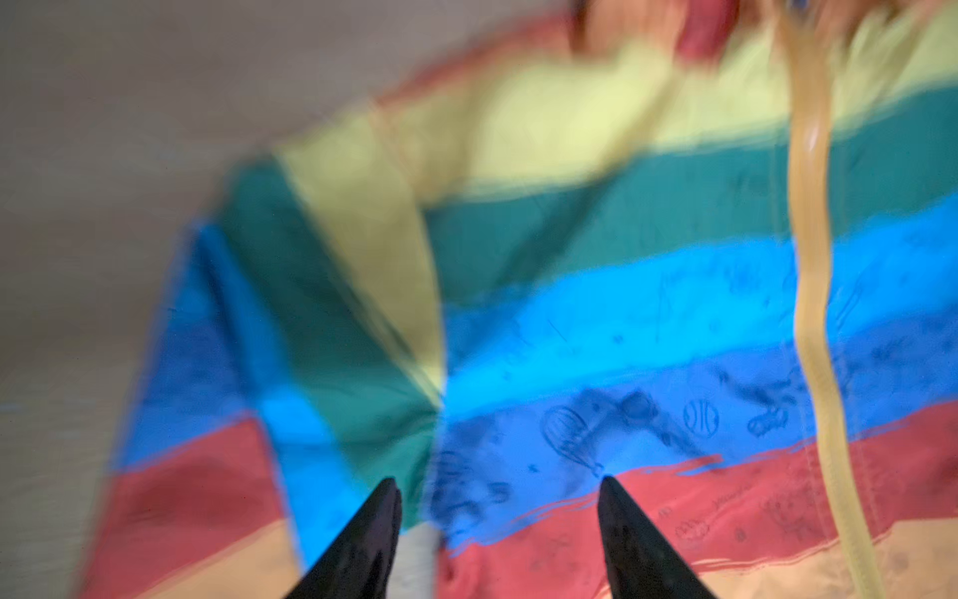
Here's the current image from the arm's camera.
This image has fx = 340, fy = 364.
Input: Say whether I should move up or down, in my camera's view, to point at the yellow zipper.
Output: up
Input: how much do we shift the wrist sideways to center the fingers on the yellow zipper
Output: 178 mm to the right
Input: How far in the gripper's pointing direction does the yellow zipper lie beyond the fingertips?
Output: approximately 139 mm
